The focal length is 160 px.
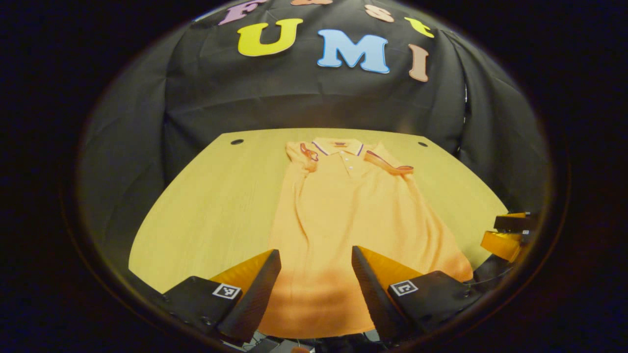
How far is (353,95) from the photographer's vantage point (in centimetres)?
65.6

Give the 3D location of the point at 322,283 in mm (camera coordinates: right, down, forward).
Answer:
(12, 164, 178)

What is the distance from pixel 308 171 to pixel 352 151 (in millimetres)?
194

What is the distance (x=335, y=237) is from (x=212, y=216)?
247mm

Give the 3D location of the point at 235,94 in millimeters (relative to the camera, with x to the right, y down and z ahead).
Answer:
(-405, -514, 627)

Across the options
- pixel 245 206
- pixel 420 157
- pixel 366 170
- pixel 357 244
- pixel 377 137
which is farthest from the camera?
pixel 377 137

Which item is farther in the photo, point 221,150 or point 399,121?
point 399,121

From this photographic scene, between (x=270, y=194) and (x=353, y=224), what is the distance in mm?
190

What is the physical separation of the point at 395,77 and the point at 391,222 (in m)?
0.833

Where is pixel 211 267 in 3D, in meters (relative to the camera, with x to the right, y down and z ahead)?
(-0.163, 0.156, 0.173)

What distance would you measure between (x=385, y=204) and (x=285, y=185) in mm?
228

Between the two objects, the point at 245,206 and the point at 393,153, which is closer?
the point at 245,206

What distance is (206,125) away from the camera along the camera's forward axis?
0.695m

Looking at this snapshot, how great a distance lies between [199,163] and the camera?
1.477 feet

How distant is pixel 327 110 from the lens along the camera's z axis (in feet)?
2.336

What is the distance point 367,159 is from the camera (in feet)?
1.510

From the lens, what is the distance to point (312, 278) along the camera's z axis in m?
0.185

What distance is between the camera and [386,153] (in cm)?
49.5

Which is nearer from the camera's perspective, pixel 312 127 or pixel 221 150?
pixel 221 150

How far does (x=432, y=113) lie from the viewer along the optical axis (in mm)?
688

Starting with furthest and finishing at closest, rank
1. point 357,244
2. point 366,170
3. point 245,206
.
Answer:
point 366,170
point 245,206
point 357,244

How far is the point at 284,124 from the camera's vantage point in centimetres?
75.4

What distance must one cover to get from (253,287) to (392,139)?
0.785 m
